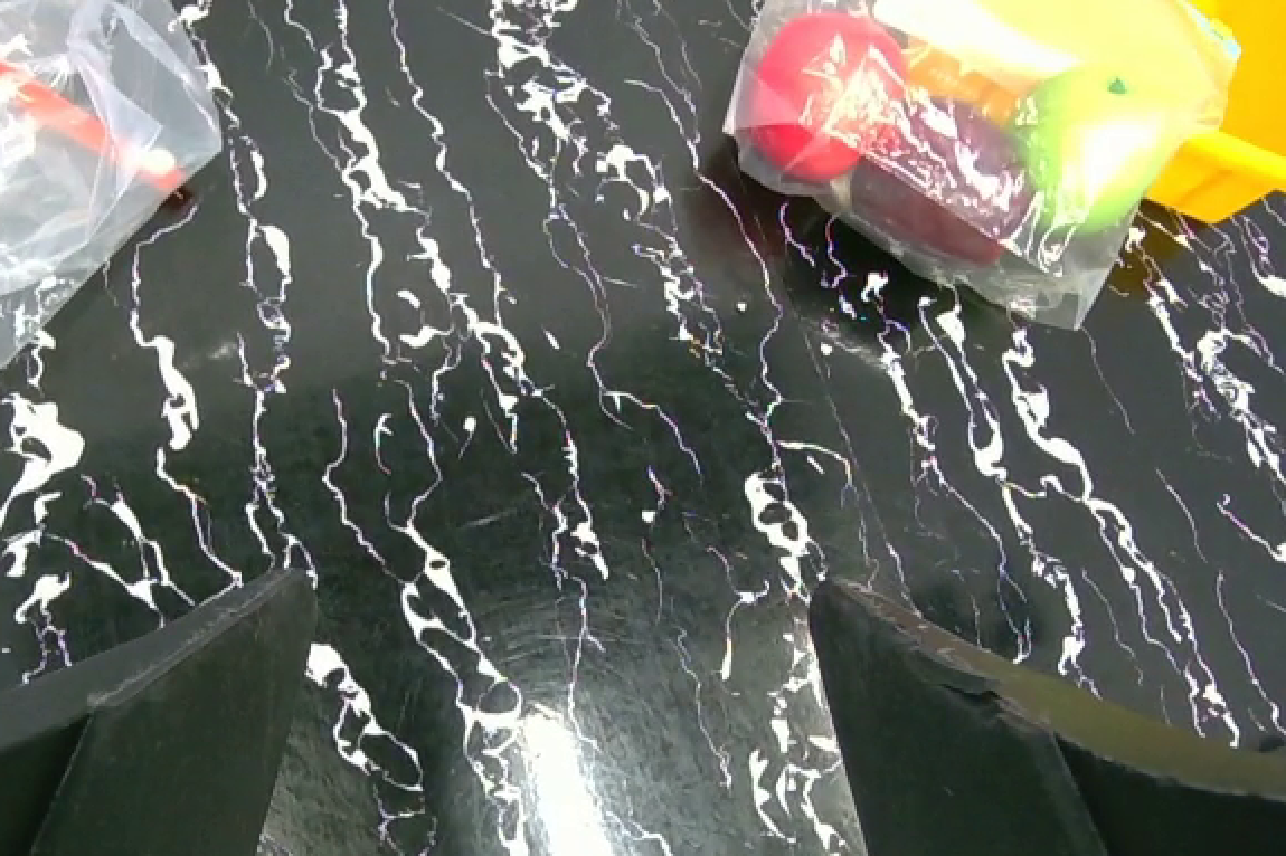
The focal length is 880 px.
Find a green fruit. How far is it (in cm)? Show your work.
Location: (1099, 139)
Edges: (1069, 70), (1130, 214)
Size in pixels = √((1130 - 1069)² + (214 - 70)²) = 156 px
True size ≈ 7.8 cm
Distance = focal length × true size / size in pixels = 880 × 7.8 / 156 = 44.0 cm
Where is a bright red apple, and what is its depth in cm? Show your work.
Location: (826, 88)
Edges: (762, 153), (885, 30)
Size in pixels = √((885 - 762)² + (153 - 30)²) = 174 px
True size ≈ 8.5 cm
Distance = focal length × true size / size in pixels = 880 × 8.5 / 174 = 43.0 cm
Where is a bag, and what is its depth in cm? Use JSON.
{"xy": [980, 99], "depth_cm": 44.0}
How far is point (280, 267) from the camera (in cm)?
39.8
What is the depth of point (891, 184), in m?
0.42
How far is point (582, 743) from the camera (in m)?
0.36
